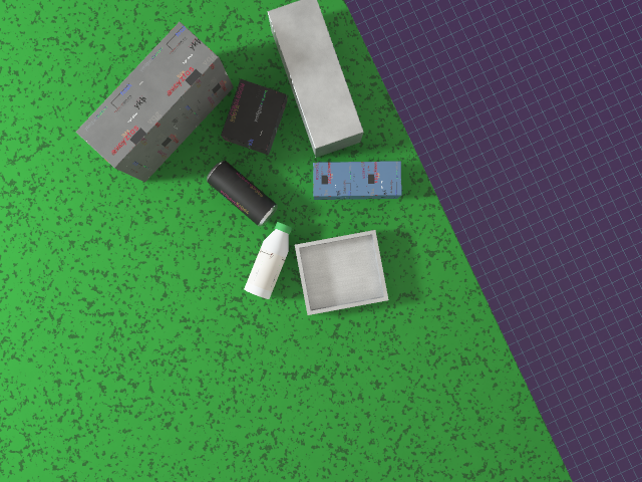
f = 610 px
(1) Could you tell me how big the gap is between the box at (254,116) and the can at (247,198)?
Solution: 0.039 metres
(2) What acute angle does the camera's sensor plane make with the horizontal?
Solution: 2°
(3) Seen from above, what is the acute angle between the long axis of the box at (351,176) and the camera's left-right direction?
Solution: 1°
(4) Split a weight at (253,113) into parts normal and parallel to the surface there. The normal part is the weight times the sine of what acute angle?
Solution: 90°
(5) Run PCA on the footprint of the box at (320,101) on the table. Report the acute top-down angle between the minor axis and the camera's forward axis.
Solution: 71°
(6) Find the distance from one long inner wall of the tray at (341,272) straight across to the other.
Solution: 0.117 metres
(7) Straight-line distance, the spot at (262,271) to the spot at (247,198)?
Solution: 0.135 metres
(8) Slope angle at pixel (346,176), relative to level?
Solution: 0°
